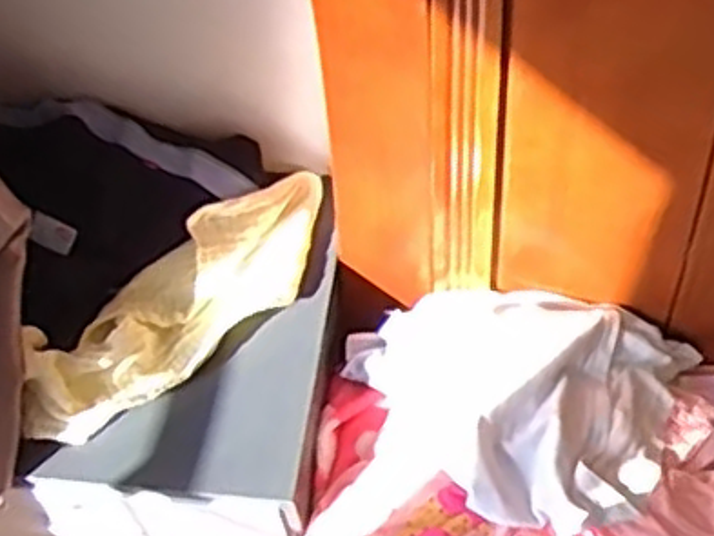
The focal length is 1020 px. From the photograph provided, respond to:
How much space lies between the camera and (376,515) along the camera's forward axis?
97.2 cm

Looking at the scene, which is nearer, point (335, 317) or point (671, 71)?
point (671, 71)

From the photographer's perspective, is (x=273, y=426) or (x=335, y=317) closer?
(x=273, y=426)

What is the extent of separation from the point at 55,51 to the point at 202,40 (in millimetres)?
185

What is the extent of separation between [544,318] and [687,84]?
27.8 centimetres

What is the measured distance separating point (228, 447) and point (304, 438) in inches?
3.15

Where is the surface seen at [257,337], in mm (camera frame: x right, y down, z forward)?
(-99, 69, 1013)

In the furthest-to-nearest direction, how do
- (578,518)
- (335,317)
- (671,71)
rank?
1. (335,317)
2. (578,518)
3. (671,71)

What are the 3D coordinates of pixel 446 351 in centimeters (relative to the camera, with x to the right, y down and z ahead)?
(8.9, 8.4, 101.9)

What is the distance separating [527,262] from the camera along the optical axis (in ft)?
3.33

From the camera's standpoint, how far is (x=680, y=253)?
0.97 meters

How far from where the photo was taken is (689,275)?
998mm

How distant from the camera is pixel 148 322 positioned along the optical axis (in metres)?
1.01

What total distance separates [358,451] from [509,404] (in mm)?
159

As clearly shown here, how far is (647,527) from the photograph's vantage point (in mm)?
942

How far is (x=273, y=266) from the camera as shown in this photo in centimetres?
105.0

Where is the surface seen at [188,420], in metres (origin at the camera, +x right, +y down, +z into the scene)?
(-0.163, 0.147, 0.982)

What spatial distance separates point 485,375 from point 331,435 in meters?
0.17

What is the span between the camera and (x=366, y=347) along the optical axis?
3.450 feet

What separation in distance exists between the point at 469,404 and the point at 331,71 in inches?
13.46

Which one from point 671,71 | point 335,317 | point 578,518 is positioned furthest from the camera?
point 335,317

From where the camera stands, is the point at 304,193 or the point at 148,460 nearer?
the point at 148,460

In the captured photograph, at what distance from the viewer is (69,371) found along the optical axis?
0.96m
